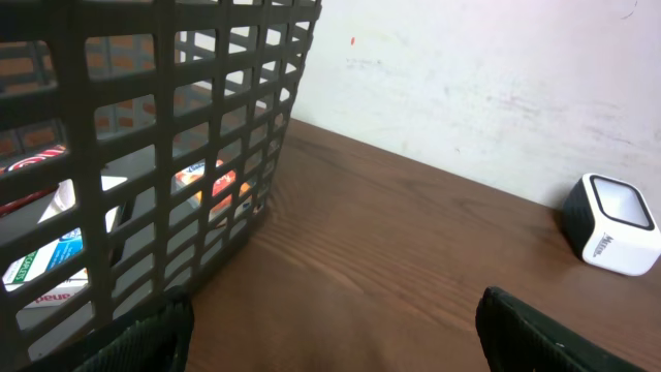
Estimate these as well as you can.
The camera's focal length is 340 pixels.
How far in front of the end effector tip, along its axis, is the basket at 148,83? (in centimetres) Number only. 4.8
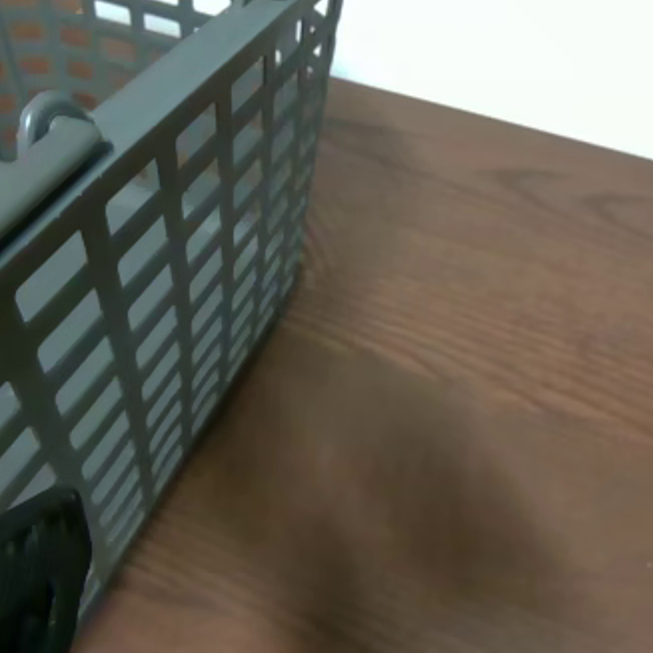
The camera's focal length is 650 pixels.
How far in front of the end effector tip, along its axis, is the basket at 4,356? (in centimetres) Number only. 6.4
